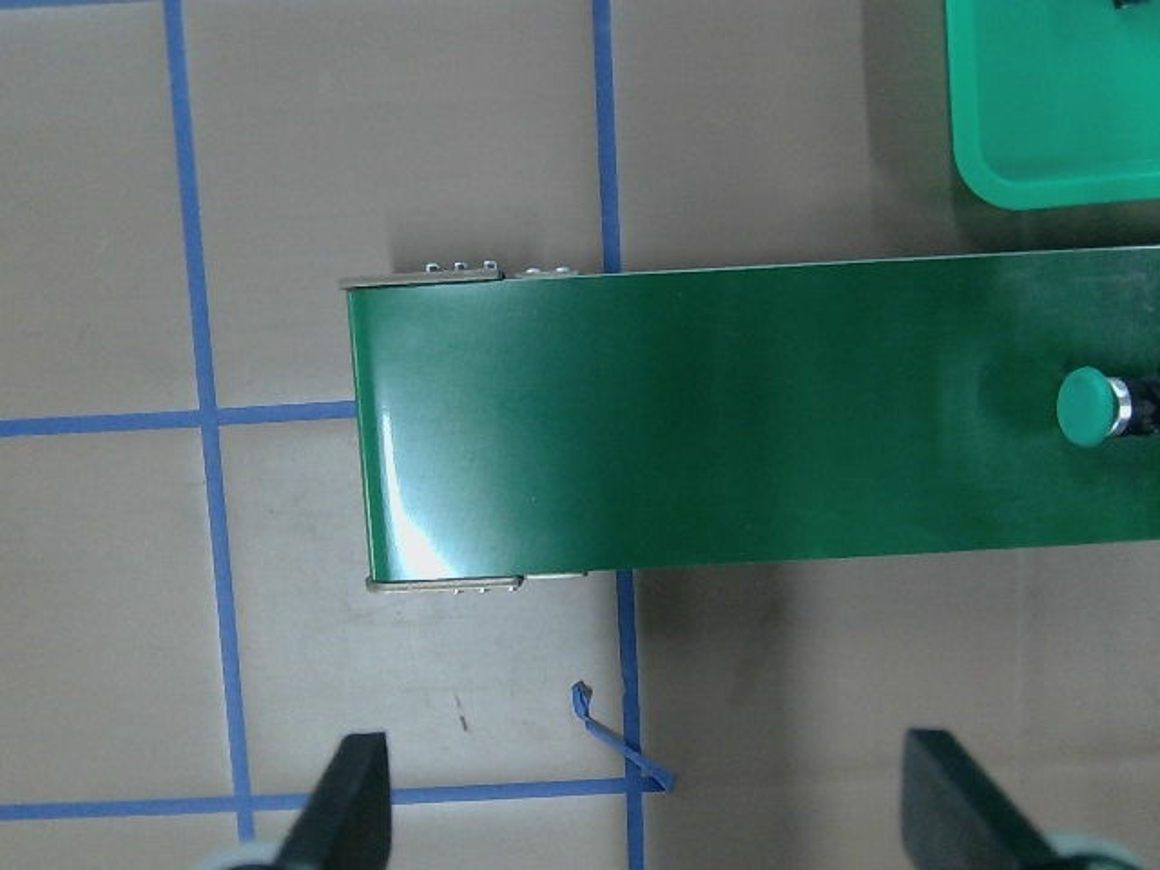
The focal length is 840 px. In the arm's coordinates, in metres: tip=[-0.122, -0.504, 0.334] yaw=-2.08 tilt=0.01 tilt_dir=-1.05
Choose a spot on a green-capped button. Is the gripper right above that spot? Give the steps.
Green-capped button: at (1084, 406)
Spot straight below the gripper: (607, 502)
Gap right in the picture: about 0.231 m
Gap up in the picture: about 0.046 m
Picture right, in the arm's axes = (cos(yaw), sin(yaw)) = (cos(-2.08), sin(-2.08)) = (-0.487, -0.873)
Picture up, in the arm's axes = (-sin(yaw), cos(yaw)) = (0.873, -0.487)
Move = gap right * picture right + gap up * picture up = 0.231 * (-0.487, -0.873) + 0.046 * (0.873, -0.487) = (-0.072, -0.224) m
Target = tip + move = (-0.122, -0.504) + (-0.072, -0.224) = (-0.194, -0.728) m
Length of the move = sqrt((-0.072)^2 + (-0.224)^2) = 0.235 m
Lined up (within 0.02 m)? 0.235 >= 0.02, so no
